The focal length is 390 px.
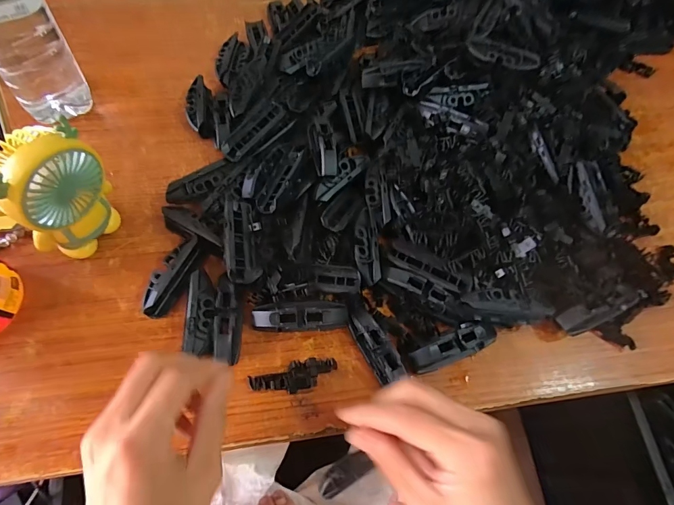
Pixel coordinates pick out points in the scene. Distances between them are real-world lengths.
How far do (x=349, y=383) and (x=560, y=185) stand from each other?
0.836 feet

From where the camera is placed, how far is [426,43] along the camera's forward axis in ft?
1.472

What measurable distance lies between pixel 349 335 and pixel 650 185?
1.141 feet

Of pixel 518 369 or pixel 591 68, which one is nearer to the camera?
pixel 518 369

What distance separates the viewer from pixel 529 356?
0.322 m

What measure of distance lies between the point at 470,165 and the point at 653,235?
20.0cm

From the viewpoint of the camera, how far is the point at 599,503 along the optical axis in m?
0.685

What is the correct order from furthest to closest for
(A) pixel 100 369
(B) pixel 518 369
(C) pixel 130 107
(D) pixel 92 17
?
(D) pixel 92 17 > (C) pixel 130 107 > (B) pixel 518 369 > (A) pixel 100 369

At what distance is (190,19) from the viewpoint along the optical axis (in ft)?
1.494

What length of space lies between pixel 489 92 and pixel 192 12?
357 millimetres

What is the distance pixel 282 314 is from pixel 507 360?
0.179 m

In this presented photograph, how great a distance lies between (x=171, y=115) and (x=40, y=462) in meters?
0.315

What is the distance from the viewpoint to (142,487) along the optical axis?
16.8 centimetres

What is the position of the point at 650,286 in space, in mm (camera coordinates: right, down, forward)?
(263, 29, 356)

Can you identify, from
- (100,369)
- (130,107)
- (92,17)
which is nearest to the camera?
(100,369)

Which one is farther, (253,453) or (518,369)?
(253,453)

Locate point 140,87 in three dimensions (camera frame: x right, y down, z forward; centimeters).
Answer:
(-21.0, -17.5, 39.8)

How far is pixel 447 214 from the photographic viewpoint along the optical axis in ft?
1.037

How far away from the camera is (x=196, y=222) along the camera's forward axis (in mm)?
314

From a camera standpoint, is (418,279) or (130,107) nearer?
(418,279)

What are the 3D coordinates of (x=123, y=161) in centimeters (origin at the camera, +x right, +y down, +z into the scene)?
(-20.2, -8.6, 35.2)

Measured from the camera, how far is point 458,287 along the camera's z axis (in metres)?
0.321

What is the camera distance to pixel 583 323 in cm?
31.7
